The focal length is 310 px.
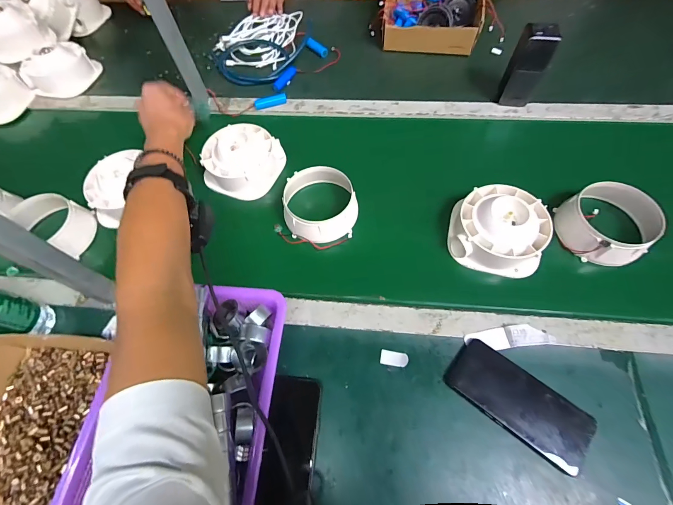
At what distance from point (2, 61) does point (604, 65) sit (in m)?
1.984

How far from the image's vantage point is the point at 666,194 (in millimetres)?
664

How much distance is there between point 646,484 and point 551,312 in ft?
0.654

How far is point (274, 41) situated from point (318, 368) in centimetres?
75.1

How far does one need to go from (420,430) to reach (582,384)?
0.685ft

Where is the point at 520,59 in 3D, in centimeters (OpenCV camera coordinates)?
(33.0, -34.6, 56.2)

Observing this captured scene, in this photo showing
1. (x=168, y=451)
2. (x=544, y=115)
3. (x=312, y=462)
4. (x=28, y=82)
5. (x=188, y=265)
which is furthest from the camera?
(x=28, y=82)

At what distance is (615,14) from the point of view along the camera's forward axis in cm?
121.2

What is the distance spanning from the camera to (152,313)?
0.863 feet

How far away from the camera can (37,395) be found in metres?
0.398

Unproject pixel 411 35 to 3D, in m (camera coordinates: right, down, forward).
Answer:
(0.163, -0.470, 0.681)

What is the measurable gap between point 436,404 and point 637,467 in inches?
8.46

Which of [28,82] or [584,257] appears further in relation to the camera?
[28,82]

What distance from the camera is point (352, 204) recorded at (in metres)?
0.505

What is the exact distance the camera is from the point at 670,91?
1066 millimetres

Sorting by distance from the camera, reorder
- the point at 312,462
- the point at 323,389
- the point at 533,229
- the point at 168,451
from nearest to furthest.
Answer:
the point at 168,451, the point at 312,462, the point at 323,389, the point at 533,229

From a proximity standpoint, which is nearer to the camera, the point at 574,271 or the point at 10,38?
the point at 574,271

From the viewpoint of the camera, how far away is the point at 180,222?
0.335 m

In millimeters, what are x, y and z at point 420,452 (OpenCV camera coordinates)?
(99, 236, 371)

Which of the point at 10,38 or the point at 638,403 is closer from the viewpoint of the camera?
the point at 638,403

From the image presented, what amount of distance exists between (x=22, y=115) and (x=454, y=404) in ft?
3.393

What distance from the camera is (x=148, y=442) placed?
202 millimetres

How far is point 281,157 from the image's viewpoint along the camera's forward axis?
0.601 metres
